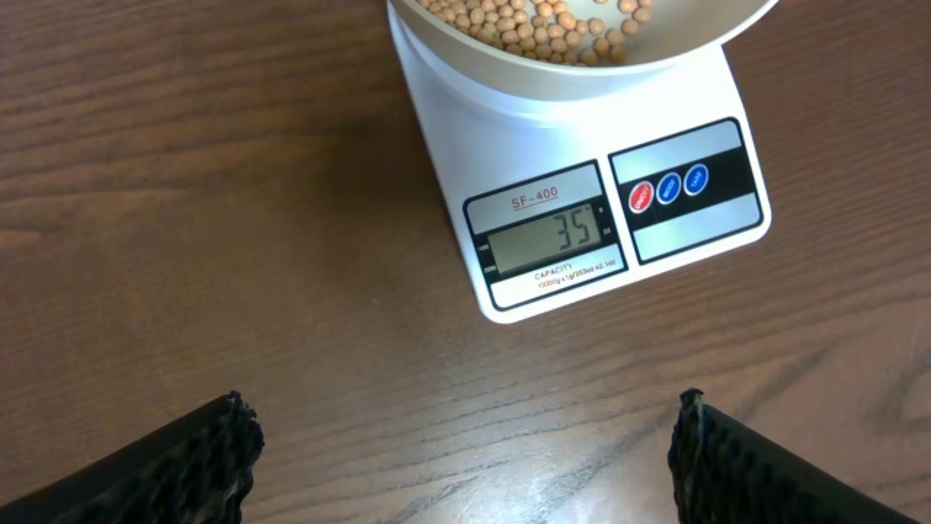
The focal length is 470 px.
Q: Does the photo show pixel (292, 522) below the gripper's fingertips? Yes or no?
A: yes
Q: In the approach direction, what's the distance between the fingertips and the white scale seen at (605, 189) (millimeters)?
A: 146
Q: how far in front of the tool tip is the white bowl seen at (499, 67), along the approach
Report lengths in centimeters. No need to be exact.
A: 9
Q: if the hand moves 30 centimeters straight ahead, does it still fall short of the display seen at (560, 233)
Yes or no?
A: no
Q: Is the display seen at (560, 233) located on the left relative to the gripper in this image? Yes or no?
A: no
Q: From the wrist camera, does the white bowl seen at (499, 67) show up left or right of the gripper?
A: right
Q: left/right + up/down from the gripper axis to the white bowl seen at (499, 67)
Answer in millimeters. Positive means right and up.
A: [10, 62]
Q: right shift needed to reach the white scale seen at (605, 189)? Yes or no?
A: yes
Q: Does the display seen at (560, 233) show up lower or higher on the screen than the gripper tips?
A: higher
